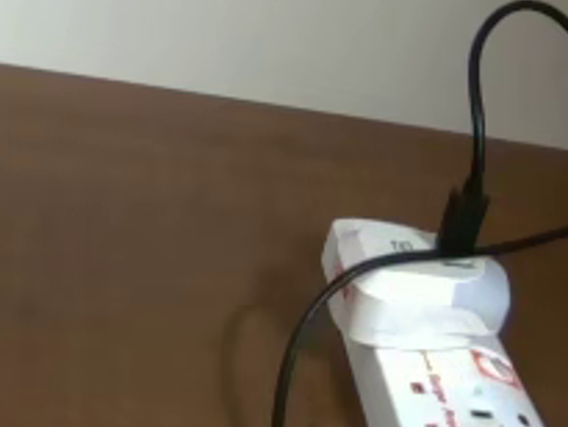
Query: How far back from the lens is the surface at column 142, row 309?
Result: Roughly 403 millimeters
Query: What's the spatial distance between the surface at column 181, row 81 and the surface at column 78, row 128?
Result: Roughly 112 millimeters
Query: Find the depth of the surface at column 170, row 395.
Result: Roughly 362 millimeters
